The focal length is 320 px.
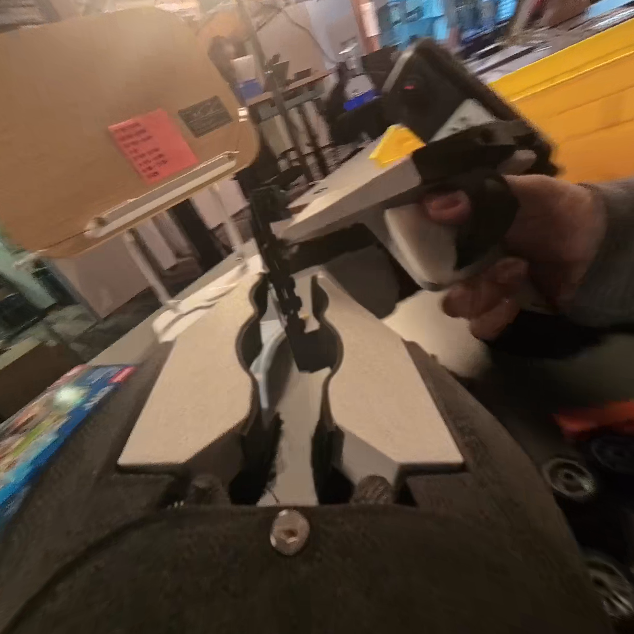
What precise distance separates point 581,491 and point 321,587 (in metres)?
0.131

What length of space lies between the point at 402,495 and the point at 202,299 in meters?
0.466

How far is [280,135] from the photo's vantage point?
3213 mm

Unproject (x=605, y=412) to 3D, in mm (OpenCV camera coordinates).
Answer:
(124, 41, 153)

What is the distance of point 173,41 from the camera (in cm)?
42.3

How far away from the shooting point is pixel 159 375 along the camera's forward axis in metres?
0.080

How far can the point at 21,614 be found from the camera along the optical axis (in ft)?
0.138

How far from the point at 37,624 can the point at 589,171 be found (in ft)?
1.404

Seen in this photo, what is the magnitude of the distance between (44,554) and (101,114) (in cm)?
48.1

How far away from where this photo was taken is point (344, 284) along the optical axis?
190mm

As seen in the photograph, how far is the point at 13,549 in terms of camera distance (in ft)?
0.159

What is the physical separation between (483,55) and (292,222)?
234.7 cm

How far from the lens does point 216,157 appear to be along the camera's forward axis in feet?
1.376

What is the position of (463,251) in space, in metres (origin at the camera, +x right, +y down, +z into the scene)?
(0.069, -0.032, 0.160)

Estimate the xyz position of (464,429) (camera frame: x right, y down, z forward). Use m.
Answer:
(0.031, 0.024, 0.074)

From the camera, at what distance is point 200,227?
2.677m

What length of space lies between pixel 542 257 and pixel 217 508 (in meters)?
0.192

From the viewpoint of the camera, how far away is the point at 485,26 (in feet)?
15.227
